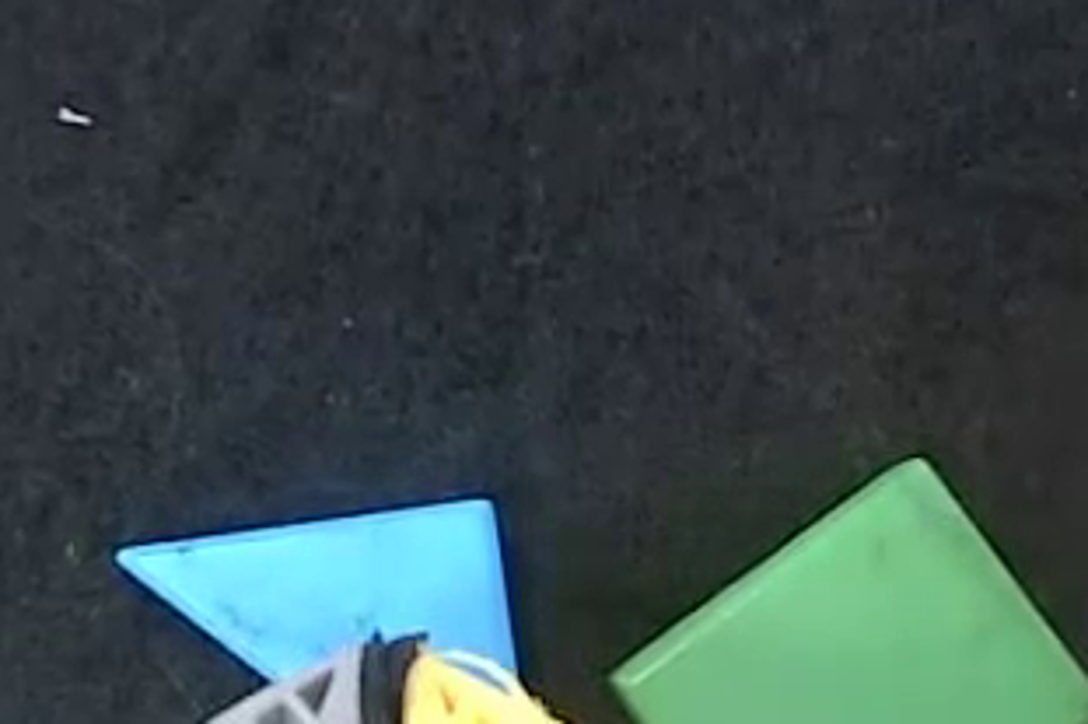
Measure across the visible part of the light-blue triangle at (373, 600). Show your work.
True size ≈ 2.8 cm
Edges: (192, 625), (504, 582)
Size in pixels = √((504 − 192)² + (625 − 582)²) = 315 px
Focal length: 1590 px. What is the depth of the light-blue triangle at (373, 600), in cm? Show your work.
Depth = focal length × true size / size in pixels = 1590 × 2.8 / 315 = 14.1 cm
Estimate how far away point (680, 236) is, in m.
0.154
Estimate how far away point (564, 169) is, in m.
0.154
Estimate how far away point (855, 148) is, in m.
0.155
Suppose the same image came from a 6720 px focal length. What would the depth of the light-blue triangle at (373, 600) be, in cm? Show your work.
Depth = focal length × true size / size in pixels = 6720 × 2.8 / 315 = 59.7 cm
